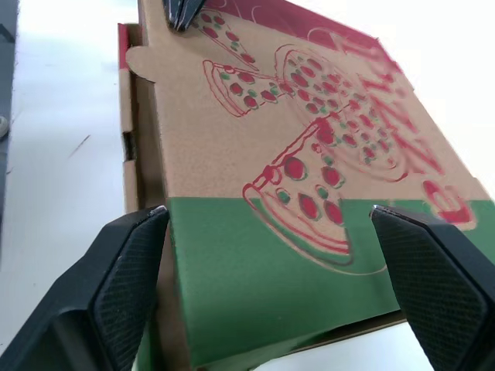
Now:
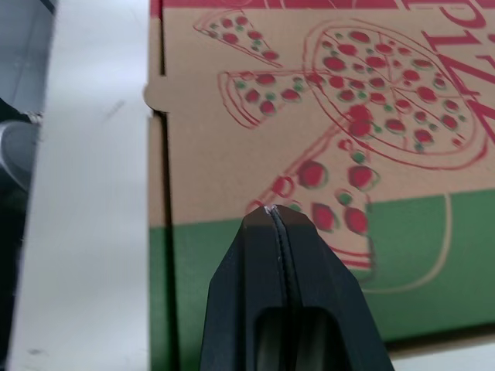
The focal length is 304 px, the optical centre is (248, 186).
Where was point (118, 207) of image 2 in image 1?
[99, 216]
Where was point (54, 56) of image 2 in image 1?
[24, 75]
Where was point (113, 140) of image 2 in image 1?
[89, 156]
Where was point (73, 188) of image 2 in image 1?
[53, 200]
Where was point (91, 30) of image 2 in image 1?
[60, 51]
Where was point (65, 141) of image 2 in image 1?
[42, 156]
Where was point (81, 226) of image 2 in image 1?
[64, 233]
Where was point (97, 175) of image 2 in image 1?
[76, 188]
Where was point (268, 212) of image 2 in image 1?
moved
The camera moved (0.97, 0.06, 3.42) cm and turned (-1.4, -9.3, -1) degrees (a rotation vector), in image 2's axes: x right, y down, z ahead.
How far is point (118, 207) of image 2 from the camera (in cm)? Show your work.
Match in image 1: (99, 216)
Lens distortion: small
Without the rotation = (99, 216) rotated by (1.4, 9.3, 1) degrees = (156, 205)
Shift in x = 156 - 118 = 38 px
Pixels from centre = 156 - 248 = -92 px
Depth = (focal length * move right - pixels from centre * move ahead) / shift = (304 * 0.97 - (-92) * 3.42) / 38 = (294.88 - (-314.64)) / 38 = 609.52 / 38 = 16.0 cm
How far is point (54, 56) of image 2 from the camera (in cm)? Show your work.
Match in image 1: (24, 75)
Lens distortion: small
Without the rotation = (24, 75) rotated by (1.4, 9.3, 1) degrees = (93, 74)
Shift in x = 93 - 54 = 39 px
Pixels from centre = 93 - 248 = -155 px
Depth = (focal length * move right - pixels from centre * move ahead) / shift = (304 * 0.97 - (-155) * 3.42) / 39 = (294.88 - (-530.1)) / 39 = 824.98 / 39 = 21.2 cm
